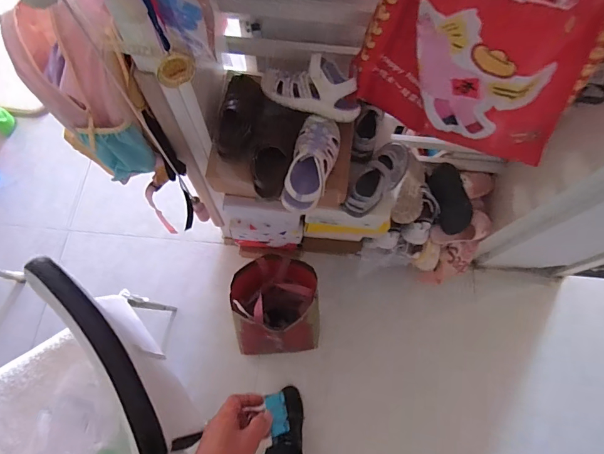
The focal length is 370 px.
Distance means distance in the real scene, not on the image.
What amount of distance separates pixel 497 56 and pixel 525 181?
0.653 meters

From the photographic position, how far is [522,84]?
567 millimetres

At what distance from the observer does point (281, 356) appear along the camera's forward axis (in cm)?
134.2

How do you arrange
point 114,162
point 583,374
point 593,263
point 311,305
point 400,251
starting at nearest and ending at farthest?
point 114,162, point 311,305, point 400,251, point 593,263, point 583,374

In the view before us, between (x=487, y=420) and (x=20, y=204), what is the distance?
77.20 inches

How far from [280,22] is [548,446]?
5.594 ft

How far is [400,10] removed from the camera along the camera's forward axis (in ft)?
1.967

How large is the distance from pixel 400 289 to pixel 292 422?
0.607m

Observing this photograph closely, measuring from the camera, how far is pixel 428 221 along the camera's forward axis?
1077 millimetres

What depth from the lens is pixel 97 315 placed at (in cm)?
55.5

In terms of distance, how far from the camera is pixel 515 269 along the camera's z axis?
57.55 inches

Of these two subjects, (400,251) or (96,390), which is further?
(400,251)

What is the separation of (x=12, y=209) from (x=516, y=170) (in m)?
1.849

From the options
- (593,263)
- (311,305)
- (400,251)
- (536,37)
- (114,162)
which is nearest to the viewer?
(536,37)

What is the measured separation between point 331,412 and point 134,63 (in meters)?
1.252

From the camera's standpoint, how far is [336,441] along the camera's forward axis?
1320 millimetres

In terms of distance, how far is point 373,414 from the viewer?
4.446ft

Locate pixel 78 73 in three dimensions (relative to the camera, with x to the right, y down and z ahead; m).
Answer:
(-0.375, -0.256, 0.621)

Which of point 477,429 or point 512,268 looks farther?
point 512,268

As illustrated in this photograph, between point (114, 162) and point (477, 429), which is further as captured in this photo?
point (477, 429)

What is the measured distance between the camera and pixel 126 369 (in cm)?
54.6

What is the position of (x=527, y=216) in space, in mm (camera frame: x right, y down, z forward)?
(641, -31, 1054)

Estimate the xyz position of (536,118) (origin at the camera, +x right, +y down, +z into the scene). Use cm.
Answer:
(40.7, -18.8, 64.5)
